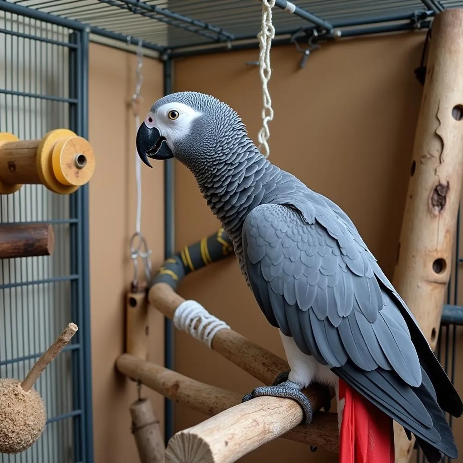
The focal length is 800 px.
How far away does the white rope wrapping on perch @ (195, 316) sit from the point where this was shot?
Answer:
0.88 meters
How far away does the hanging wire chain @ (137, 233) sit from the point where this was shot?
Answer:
1.02 meters
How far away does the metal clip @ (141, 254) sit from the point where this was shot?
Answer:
1.02 meters
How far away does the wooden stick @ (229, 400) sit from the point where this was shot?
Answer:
0.78 meters
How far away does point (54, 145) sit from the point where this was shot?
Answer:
0.79 meters
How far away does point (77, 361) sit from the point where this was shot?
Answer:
0.93 meters
